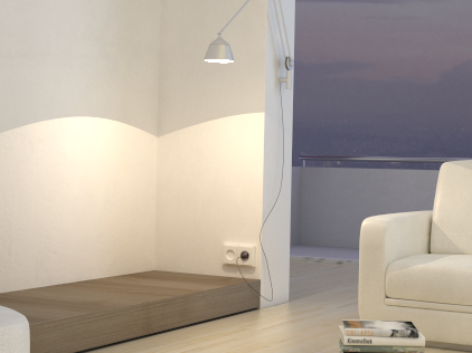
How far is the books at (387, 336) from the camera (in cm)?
402.1
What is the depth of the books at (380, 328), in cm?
402.2
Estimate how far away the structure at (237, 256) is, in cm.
552.3
